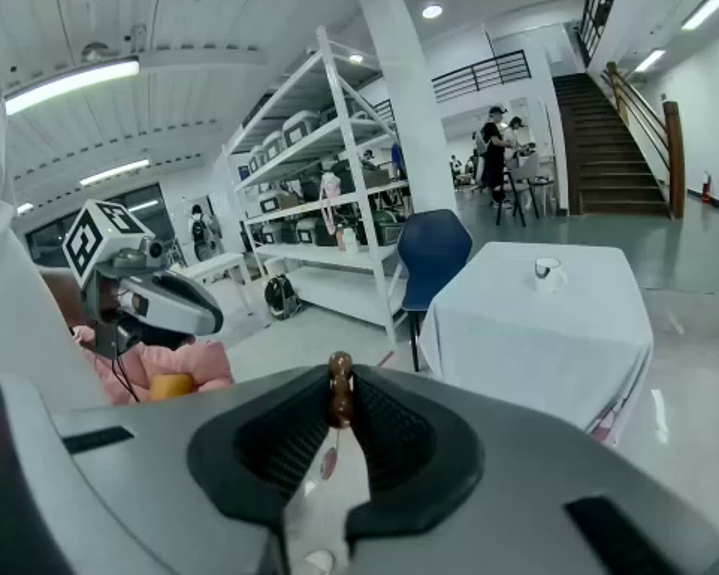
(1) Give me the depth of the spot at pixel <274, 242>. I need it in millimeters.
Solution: 2615 millimeters
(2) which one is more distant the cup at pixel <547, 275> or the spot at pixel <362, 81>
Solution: the spot at pixel <362, 81>
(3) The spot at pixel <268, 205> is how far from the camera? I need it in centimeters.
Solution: 228.3 centimeters
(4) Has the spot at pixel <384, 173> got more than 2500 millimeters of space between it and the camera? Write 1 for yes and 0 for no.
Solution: 0
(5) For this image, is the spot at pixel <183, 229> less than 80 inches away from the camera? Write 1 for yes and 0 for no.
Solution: 0
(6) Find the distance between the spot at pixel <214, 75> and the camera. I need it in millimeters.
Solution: 1731 millimeters
